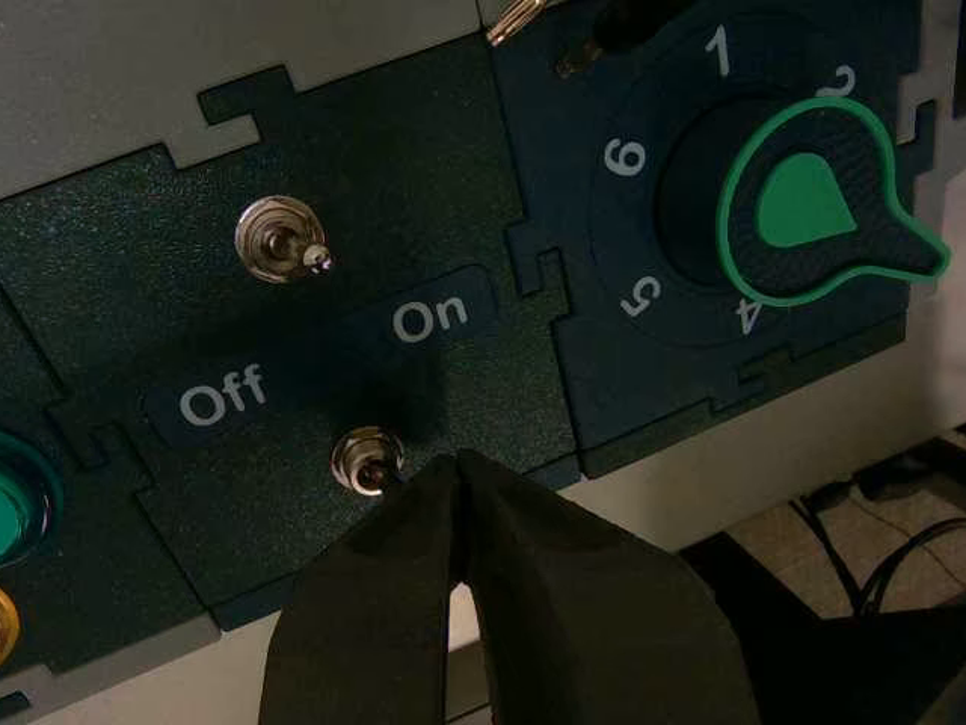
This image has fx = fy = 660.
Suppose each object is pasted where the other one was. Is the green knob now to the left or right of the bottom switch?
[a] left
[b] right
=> [a] left
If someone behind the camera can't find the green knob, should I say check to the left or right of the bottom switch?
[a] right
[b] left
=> [a] right
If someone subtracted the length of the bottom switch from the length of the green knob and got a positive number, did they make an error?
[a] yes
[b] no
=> [b] no
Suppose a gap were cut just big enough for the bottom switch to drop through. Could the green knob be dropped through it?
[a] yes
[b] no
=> [b] no
